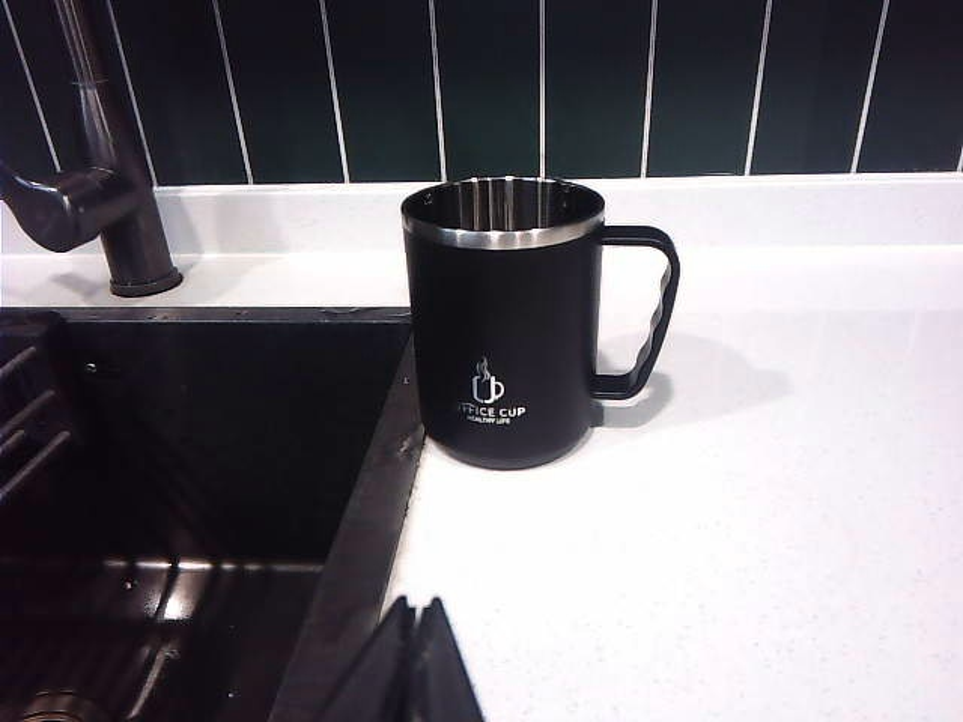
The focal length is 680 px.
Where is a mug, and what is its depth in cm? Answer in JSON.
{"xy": [503, 251], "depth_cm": 25.2}
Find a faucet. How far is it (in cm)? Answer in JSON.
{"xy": [106, 202], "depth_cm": 44.2}
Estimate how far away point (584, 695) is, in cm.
20.7
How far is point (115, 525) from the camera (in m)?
0.518
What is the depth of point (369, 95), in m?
0.512
